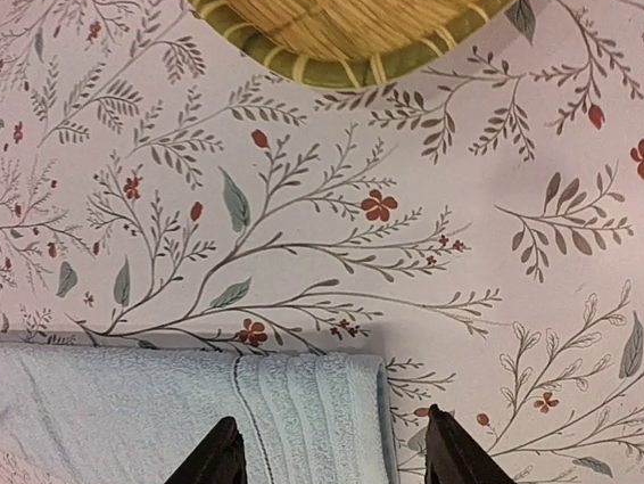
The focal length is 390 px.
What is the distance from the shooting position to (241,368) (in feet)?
0.647

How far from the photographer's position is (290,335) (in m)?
0.187

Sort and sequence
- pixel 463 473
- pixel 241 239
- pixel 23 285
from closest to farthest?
pixel 463 473 → pixel 241 239 → pixel 23 285

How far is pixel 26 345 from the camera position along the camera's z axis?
25.1cm

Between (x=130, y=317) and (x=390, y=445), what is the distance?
16.9 centimetres

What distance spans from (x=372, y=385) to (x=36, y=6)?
36.2 cm

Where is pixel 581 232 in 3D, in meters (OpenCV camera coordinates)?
(0.113, -0.004, 0.143)

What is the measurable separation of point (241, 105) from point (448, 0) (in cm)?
10.6

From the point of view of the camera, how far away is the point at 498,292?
157 mm

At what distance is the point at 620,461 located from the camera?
14.8 centimetres

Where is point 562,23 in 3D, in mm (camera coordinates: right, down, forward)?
(107, -97, 130)

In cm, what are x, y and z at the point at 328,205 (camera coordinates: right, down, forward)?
(0.3, -1.6, 17.2)

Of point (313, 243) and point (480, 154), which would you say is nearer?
point (480, 154)

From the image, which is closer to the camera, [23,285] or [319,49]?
[319,49]

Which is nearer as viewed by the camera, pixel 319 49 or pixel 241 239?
pixel 319 49

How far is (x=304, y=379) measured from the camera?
7.40 inches

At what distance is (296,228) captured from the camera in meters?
0.178

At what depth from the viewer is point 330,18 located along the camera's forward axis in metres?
0.142

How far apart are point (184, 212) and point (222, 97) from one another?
0.203 feet

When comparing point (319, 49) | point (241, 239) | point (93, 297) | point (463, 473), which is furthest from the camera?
point (93, 297)

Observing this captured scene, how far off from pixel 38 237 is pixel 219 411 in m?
0.184

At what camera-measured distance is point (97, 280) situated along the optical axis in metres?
0.221

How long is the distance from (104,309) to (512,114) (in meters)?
0.255
